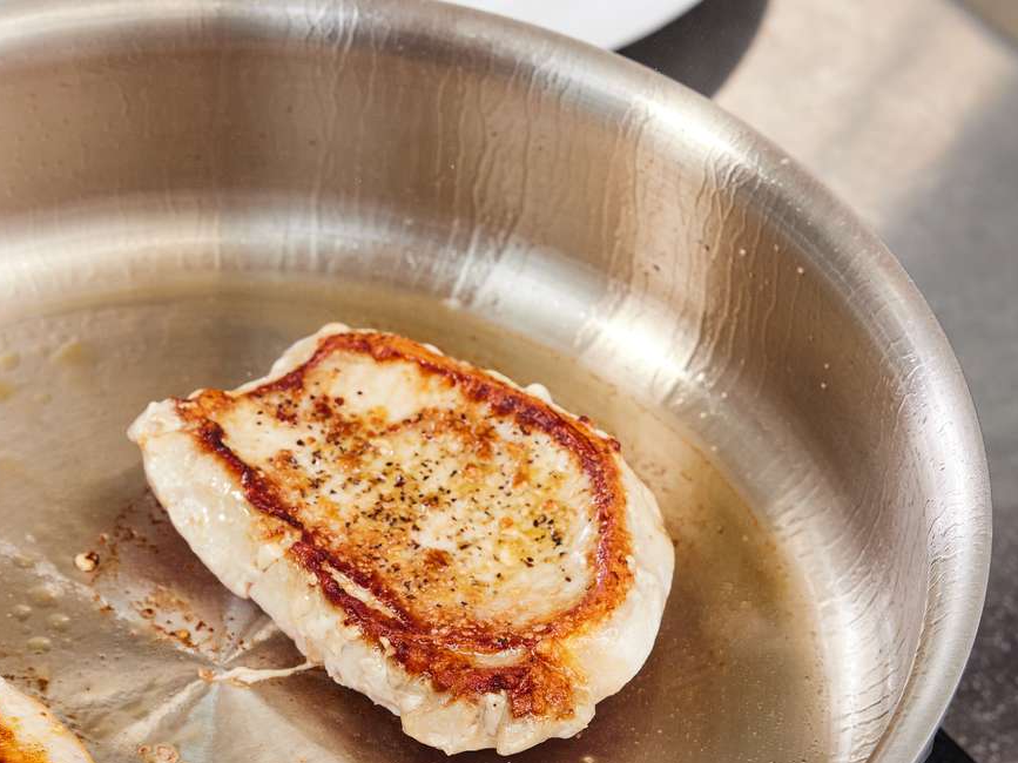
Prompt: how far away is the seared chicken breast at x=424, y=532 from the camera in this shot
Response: 25.1 inches

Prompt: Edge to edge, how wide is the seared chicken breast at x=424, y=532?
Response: 3.2 inches

